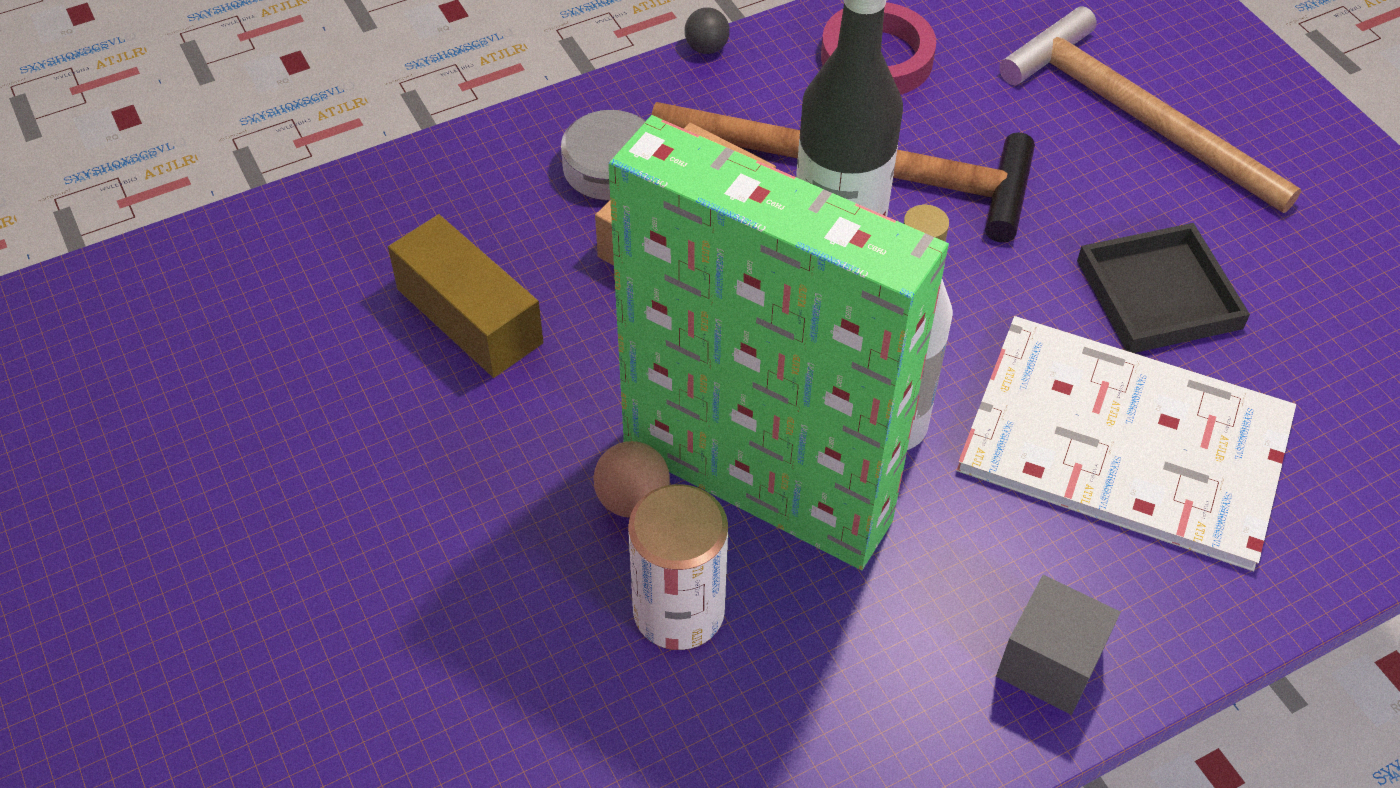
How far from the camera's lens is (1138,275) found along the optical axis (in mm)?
1325

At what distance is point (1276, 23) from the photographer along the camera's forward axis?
256.5 cm

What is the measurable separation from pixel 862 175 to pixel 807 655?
14.30 inches

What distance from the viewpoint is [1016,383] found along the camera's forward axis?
4.083 feet

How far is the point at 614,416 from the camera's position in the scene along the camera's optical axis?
48.74 inches

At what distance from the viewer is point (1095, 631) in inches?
41.89

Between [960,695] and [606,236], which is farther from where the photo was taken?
[606,236]

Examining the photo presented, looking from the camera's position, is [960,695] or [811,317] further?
[960,695]

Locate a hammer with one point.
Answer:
(908, 164)

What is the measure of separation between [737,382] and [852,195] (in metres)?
0.224

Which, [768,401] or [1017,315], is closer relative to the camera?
[768,401]

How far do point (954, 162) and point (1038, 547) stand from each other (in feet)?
1.237

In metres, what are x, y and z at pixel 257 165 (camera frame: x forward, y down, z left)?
(2.356, -0.343, 0.664)

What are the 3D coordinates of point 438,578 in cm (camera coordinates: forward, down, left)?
(115.0, 13.5, 19.2)

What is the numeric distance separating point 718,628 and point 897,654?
0.129m

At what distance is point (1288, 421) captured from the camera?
48.20 inches

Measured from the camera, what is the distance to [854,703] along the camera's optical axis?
3.589 feet

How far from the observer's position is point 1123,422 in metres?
1.223
